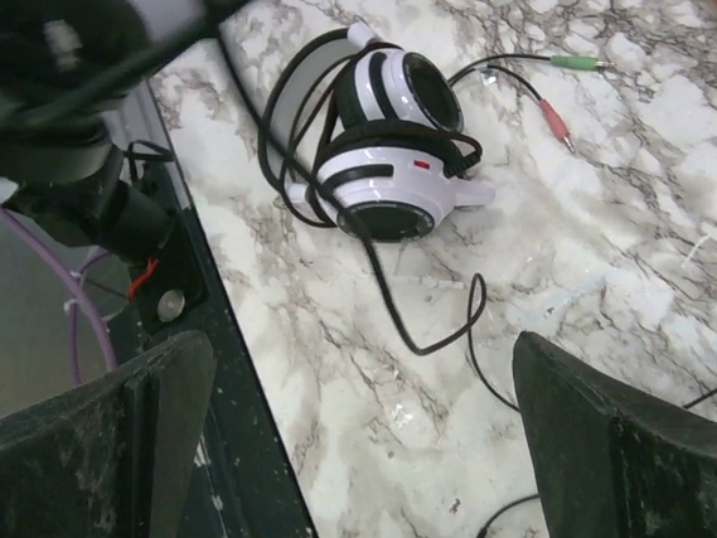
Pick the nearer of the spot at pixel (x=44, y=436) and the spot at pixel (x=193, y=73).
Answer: The spot at pixel (x=44, y=436).
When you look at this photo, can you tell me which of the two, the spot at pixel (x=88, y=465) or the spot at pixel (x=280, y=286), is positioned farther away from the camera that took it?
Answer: The spot at pixel (x=280, y=286).
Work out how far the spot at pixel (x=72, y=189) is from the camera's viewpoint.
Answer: 42 centimetres.
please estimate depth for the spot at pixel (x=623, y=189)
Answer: 36 centimetres.
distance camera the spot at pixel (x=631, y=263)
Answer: 34 centimetres.
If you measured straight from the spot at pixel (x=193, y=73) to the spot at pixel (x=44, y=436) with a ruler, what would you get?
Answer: 62 centimetres.
